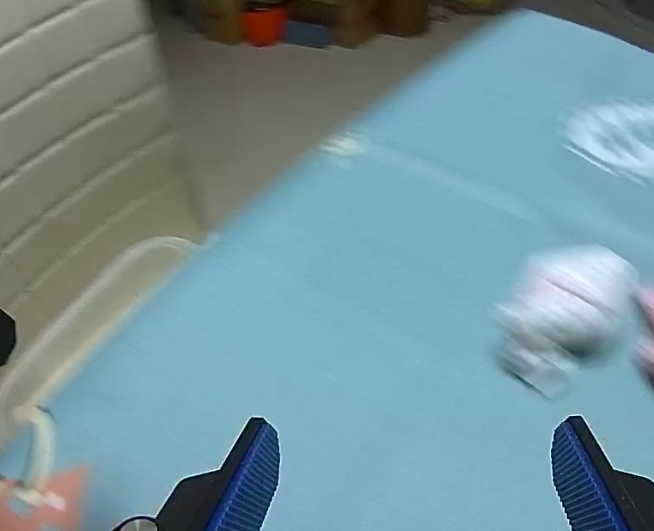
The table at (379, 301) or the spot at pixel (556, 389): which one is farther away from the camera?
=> table at (379, 301)
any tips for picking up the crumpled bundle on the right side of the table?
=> pinch gently, it looks soft
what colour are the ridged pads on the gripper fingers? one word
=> blue
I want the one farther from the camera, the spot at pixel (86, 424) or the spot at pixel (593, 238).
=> spot at pixel (593, 238)
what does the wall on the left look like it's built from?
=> painted blocks or bricks
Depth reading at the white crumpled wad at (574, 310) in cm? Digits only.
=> 20.2
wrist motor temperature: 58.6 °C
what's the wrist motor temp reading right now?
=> 58.6 °C
